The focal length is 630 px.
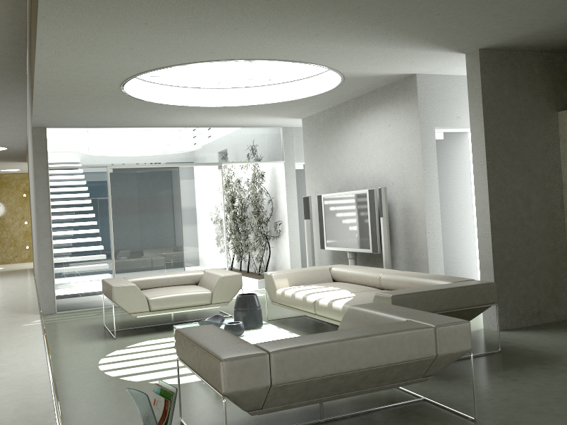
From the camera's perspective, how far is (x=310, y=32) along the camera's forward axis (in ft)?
16.6

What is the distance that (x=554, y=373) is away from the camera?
14.4ft

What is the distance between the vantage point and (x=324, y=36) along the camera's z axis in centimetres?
519

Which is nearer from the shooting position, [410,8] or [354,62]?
[410,8]

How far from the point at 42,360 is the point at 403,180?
4257 millimetres

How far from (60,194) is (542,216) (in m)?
6.60

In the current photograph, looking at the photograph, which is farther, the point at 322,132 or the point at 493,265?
the point at 322,132

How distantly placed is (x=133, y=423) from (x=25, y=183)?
21.0m

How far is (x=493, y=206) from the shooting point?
5.93 m

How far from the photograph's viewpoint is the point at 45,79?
244 inches

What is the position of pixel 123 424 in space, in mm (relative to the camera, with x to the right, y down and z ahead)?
(-988, 1314, 3924)

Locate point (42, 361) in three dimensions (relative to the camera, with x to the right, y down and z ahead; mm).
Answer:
(-2239, 1390, 5904)

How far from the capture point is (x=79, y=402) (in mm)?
4489

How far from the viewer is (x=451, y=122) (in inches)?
277

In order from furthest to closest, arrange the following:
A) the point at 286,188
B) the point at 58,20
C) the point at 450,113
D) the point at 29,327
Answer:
the point at 286,188 > the point at 29,327 > the point at 450,113 > the point at 58,20

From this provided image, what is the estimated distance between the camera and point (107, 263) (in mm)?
9447

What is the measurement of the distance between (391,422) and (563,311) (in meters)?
3.40

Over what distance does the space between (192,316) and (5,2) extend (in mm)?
4218

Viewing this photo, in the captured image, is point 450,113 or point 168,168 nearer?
point 450,113

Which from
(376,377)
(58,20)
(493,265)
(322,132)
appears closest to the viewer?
(376,377)

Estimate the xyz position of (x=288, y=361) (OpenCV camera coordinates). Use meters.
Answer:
(0.03, 0.74, 3.10)

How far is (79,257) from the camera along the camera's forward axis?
30.5ft

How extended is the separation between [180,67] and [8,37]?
1834mm
